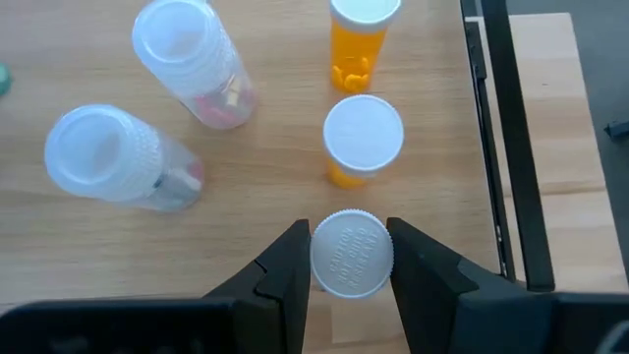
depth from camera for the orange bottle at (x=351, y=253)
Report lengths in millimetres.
Close to 93 mm.
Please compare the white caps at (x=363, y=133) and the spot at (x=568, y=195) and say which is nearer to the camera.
The white caps at (x=363, y=133) sits closer.
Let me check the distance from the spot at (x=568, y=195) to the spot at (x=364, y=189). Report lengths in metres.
I'd say 0.264 m.
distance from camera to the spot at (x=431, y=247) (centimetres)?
Somewhere near 8.1 cm.
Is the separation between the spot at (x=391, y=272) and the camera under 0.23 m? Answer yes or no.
yes
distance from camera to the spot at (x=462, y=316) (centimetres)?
5.7 cm or so.
